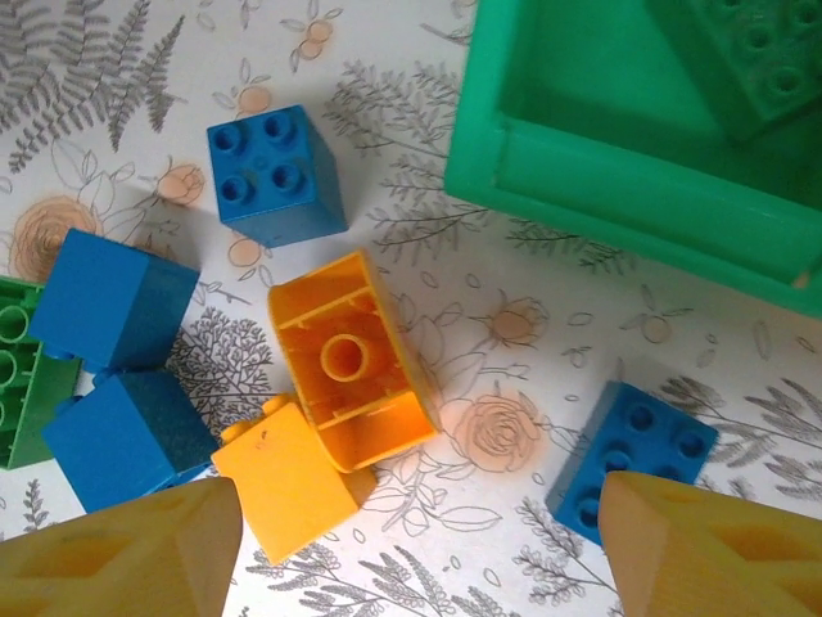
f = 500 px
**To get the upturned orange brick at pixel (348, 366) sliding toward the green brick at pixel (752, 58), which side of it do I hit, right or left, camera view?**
left

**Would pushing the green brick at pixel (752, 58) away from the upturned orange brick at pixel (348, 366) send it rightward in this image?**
yes

